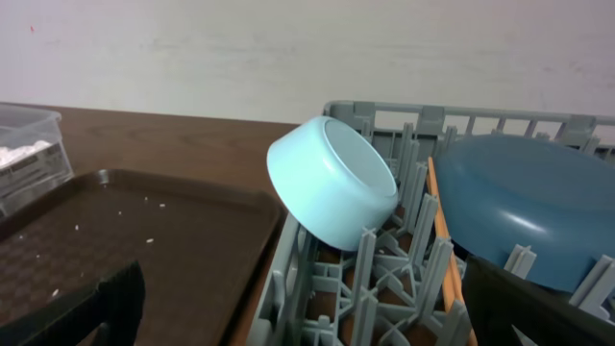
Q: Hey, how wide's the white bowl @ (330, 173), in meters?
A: about 0.102 m
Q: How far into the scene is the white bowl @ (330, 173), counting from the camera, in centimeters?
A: about 21.9 cm
